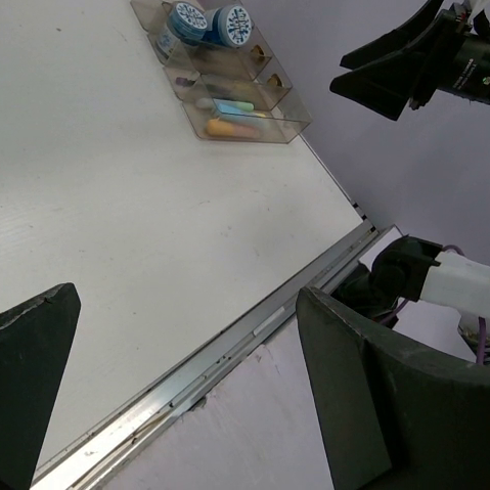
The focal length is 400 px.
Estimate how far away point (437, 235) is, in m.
0.776
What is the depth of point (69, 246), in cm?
42.4
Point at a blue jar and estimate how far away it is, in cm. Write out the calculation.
Location: (185, 27)
Edge pixels: (164, 24), (198, 40)
Size in pixels = √((198 - 164)² + (40 - 24)²) = 38 px
True size ≈ 6.1 cm
Distance from the camera = focal length × true size / size in pixels = 400 × 6.1 / 38 = 64.2 cm
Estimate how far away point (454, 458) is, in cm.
6.0
